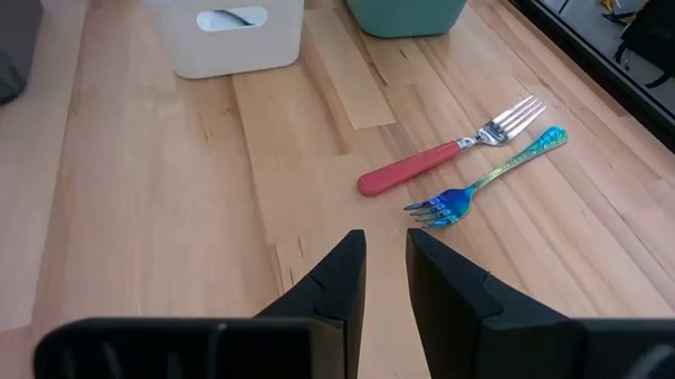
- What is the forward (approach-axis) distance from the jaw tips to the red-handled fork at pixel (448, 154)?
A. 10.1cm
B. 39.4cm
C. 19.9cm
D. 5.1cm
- C
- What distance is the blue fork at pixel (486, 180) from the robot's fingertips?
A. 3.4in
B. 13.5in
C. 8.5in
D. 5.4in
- C
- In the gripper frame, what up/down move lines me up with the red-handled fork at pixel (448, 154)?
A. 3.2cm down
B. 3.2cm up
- A
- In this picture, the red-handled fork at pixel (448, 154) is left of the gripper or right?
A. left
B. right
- B
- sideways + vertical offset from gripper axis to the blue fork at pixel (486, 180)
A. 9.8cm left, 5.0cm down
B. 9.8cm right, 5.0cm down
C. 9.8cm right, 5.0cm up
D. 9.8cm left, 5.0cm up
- B
